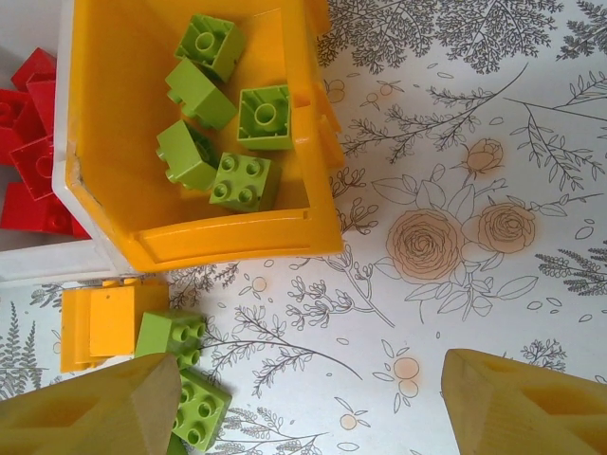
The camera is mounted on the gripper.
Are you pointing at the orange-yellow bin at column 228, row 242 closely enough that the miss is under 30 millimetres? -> nope
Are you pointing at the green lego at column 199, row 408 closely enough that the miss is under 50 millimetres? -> nope
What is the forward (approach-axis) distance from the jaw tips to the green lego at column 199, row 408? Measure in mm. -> Something like 75 millimetres.
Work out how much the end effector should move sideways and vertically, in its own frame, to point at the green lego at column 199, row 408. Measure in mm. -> You'd move 61 millimetres to the left and 108 millimetres down.
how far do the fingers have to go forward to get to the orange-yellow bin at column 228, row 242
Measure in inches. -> About 3.8 inches, forward only.
